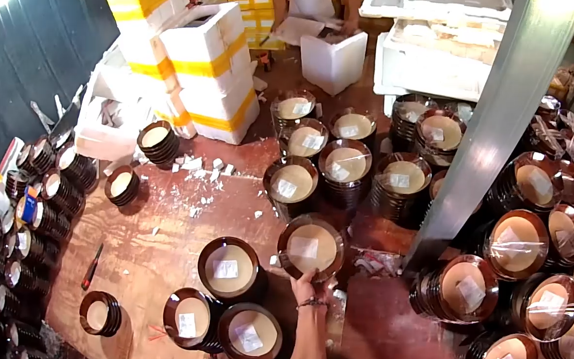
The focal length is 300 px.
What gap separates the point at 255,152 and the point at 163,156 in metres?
0.42

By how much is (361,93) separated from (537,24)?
1.19 metres

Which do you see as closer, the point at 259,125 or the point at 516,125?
the point at 516,125

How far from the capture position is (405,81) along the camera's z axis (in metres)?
1.00

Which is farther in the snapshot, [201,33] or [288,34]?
[288,34]

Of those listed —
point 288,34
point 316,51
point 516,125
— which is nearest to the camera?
point 516,125

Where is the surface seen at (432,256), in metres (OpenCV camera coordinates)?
(0.382, 0.212, 0.712)

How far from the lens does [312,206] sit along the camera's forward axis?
0.93 meters

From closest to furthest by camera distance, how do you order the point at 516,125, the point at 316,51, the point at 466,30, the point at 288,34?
1. the point at 516,125
2. the point at 466,30
3. the point at 316,51
4. the point at 288,34

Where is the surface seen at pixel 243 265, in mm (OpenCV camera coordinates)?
(-128, 234, 799)

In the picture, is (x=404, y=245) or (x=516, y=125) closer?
(x=516, y=125)

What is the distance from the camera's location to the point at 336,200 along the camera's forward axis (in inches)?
35.18

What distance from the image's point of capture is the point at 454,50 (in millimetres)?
864

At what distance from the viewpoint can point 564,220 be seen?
507 millimetres

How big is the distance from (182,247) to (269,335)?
1.754ft

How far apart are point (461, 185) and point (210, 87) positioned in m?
0.89

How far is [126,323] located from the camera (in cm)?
88.2

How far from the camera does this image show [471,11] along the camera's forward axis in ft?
2.45

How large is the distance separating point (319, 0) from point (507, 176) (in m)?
1.45

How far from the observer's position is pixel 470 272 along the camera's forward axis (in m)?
0.58

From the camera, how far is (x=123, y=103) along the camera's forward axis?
145.2 centimetres

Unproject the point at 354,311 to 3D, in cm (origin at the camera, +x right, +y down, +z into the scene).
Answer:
(18.2, 39.1, 80.1)

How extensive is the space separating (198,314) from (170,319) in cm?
8.6
